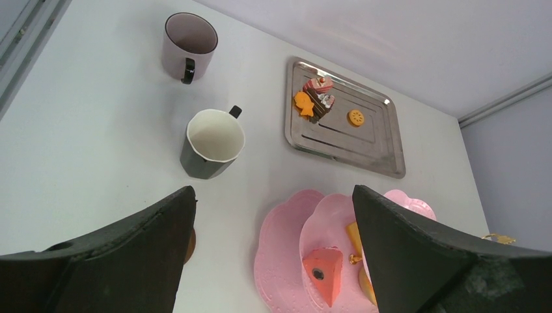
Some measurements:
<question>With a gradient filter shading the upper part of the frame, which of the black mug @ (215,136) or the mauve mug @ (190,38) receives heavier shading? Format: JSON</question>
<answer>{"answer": "the mauve mug"}</answer>
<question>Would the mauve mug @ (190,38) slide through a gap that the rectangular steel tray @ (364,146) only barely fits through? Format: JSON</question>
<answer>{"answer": "yes"}</answer>
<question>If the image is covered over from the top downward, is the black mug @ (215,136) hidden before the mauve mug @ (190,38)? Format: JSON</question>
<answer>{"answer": "no"}</answer>
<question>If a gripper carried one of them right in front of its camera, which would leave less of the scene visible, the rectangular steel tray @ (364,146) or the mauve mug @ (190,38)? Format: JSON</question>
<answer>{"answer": "the rectangular steel tray"}</answer>
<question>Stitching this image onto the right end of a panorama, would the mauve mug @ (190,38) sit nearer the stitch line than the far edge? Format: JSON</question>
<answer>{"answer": "yes"}</answer>
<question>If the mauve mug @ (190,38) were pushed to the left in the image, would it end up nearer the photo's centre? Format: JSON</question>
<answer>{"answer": "no"}</answer>
